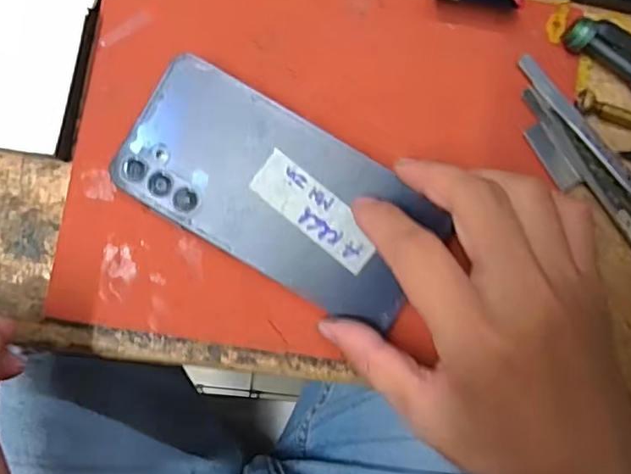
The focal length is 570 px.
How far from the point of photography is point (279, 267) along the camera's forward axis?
28.3cm

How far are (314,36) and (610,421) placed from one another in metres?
0.223

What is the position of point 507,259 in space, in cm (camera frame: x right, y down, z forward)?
(7.4, 0.8, 22.1)

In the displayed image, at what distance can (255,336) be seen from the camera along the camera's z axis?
0.963 ft

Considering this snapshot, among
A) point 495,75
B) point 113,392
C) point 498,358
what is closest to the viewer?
point 498,358

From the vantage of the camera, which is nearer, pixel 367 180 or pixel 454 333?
pixel 454 333

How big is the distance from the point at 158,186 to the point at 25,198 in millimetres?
72

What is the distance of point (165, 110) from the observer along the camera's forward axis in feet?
0.915

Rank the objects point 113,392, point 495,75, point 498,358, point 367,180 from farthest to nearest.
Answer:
point 113,392, point 495,75, point 367,180, point 498,358

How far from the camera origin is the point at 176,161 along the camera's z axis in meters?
0.280

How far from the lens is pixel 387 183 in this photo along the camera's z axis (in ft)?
0.888

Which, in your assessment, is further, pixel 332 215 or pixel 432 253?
pixel 332 215

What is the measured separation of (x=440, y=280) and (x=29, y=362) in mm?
252

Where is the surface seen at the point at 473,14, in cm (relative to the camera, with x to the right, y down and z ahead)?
(8.4, -11.9, 30.1)

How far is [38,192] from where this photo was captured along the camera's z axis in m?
0.292

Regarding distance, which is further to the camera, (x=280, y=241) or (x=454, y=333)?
(x=280, y=241)

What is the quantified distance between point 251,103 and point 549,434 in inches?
7.49

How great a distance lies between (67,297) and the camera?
28.5 cm

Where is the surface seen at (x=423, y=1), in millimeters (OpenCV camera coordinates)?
(57, -126, 299)

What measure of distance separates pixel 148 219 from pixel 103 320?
0.055m

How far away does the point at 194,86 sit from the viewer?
275 millimetres

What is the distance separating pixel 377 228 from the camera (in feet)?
0.784

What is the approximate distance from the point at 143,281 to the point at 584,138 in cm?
24.0
